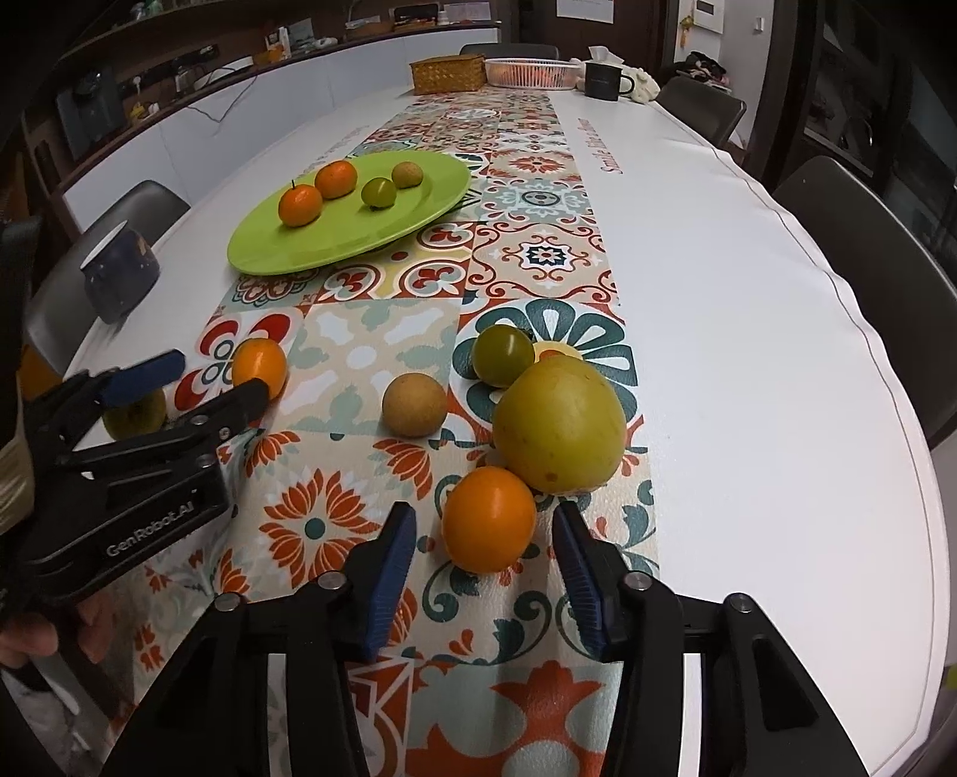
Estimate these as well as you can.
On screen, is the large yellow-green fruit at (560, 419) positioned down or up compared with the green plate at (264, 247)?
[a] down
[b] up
[a]
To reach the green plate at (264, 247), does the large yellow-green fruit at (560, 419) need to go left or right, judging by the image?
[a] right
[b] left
[b]
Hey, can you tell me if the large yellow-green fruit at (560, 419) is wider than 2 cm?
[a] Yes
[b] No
[a]
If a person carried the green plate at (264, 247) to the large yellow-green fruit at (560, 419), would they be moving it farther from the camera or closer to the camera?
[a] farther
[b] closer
[b]
